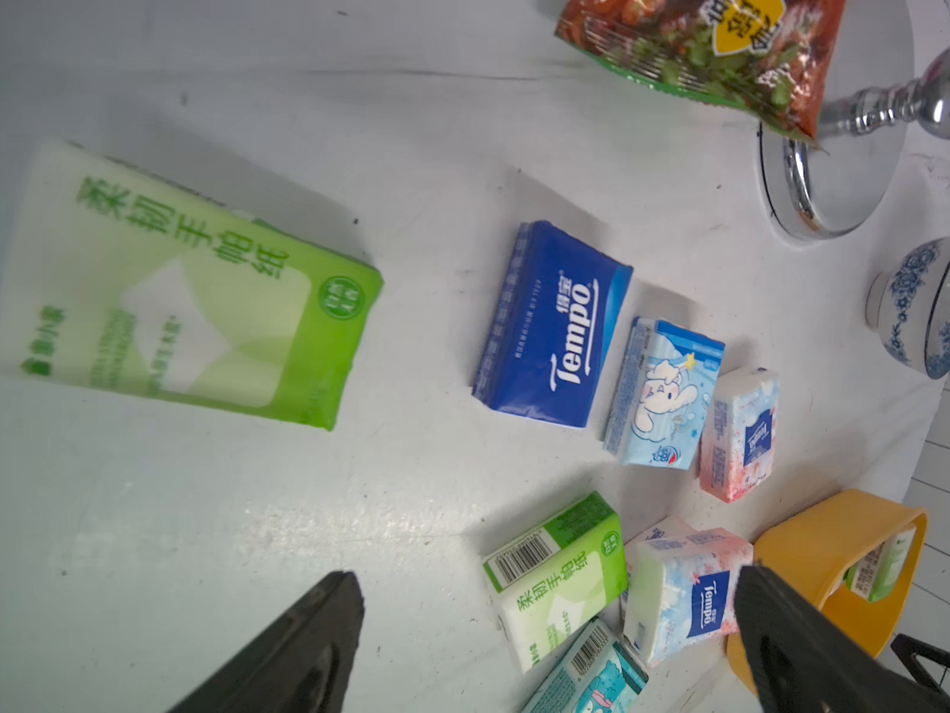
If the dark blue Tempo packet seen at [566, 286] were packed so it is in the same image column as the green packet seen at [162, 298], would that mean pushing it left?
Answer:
yes
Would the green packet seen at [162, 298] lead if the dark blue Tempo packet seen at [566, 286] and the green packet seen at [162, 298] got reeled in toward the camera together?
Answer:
yes
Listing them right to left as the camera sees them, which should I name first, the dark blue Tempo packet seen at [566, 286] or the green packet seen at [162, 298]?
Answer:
the dark blue Tempo packet
